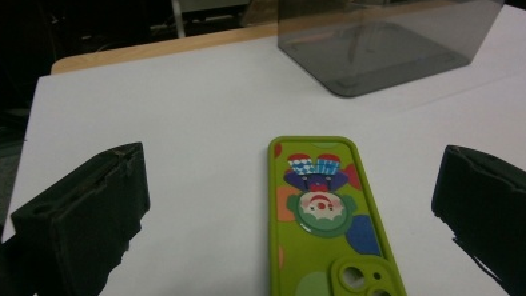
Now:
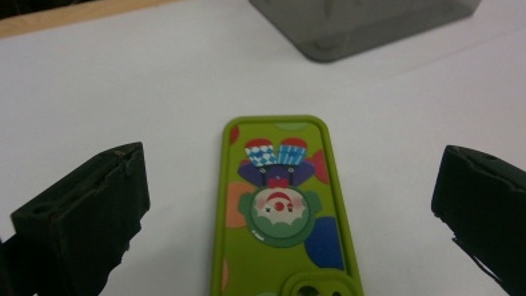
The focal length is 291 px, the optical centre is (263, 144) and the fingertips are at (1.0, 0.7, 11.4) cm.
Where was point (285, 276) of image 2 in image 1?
[331, 260]
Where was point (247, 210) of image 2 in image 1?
[295, 207]
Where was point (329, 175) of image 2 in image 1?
[360, 183]
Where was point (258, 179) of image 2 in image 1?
[301, 184]
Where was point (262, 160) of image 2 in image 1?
[303, 170]
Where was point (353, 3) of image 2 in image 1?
[367, 51]
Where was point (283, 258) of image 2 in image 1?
[328, 246]
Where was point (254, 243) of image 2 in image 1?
[303, 233]
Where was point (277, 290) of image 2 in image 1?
[325, 270]
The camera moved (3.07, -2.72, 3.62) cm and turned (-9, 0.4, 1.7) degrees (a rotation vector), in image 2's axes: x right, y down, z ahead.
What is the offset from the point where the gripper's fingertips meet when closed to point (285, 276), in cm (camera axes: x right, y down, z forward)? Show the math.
Match in image 1: (331, 260)
Lens distortion: small
Corrected for the turn = (331, 260) rotated by (9, -0.4, -1.7) degrees = (328, 208)
Disparity in y = 208 - 276 = -68 px
Pixels from centre = 208 - 144 = 64 px
Depth = (focal length * move down - pixels from centre * move ahead) / disparity = (291 * (-2.72) - 64 * 3.62) / (-68) = (-791.52 - 231.68) / (-68) = -1023.2 / (-68) = 15.0 cm
Right of the camera = (x - centre x) * depth / focal length = (285 - 263) * 15.0 / 291 = 1.1 cm
Down from the camera = (y - centre y) * depth / focal length = (276 - 144) * 15.0 / 291 = 6.8 cm
Offset = (right, down, depth) - fingertips = (1.1, 6.8, 15.0) - (1.0, 0.7, 11.4) = (0.1, 6.1, 3.6) cm
Would the fingertips close on that exact spot? no
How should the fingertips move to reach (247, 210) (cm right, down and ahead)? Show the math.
Match in image 1: (295, 207)
Lens distortion: small
Corrected for the turn = (295, 207) rotated by (9, -0.4, -1.7) degrees = (293, 159)
Disparity in y = 159 - 210 = -51 px
Pixels from centre = 159 - 144 = 15 px
Depth = (focal length * move down - pixels from centre * move ahead) / disparity = (291 * (-2.72) - 15 * 3.62) / (-51) = (-791.52 - 54.3) / (-51) = -845.82 / (-51) = 16.6 cm
Right of the camera = (x - centre x) * depth / focal length = (247 - 263) * 16.6 / 291 = -0.9 cm
Down from the camera = (y - centre y) * depth / focal length = (210 - 144) * 16.6 / 291 = 3.8 cm
Offset = (right, down, depth) - fingertips = (-0.9, 3.8, 16.6) - (1.0, 0.7, 11.4) = (-1.9, 3.1, 5.2) cm
Would the fingertips close on that exact spot? no
